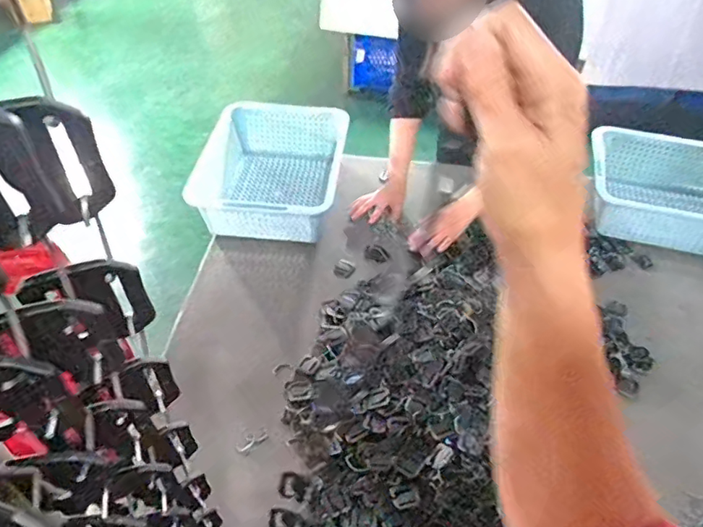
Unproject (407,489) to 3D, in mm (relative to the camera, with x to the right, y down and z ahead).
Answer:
(80, 323, 764)

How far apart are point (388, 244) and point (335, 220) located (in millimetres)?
145

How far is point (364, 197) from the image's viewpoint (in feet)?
4.08

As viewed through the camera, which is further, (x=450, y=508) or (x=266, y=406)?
(x=266, y=406)

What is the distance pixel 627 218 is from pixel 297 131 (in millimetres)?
801

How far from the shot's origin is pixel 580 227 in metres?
0.24

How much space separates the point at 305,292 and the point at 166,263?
1325mm

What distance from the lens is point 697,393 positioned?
1.11m

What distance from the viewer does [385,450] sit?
2.641 feet

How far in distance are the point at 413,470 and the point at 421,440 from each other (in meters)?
0.05

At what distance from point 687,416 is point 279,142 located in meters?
1.12

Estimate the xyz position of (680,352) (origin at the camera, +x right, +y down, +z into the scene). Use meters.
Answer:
(0.684, 0.184, 1.113)

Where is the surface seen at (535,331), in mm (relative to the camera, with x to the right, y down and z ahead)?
(92, 34, 267)

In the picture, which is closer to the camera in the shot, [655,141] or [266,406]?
[266,406]

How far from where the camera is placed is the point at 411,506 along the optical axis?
0.75 meters

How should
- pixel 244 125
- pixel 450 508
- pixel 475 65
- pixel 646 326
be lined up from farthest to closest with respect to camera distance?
pixel 244 125 > pixel 646 326 > pixel 450 508 > pixel 475 65

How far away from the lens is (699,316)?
3.612ft

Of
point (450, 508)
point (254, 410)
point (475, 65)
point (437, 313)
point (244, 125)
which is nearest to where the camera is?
point (475, 65)

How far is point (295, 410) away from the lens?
0.87 metres

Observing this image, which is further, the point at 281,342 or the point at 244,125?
the point at 244,125

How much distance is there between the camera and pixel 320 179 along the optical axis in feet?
4.33

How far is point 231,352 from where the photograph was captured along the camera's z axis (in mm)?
955

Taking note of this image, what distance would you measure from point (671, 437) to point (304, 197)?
976mm
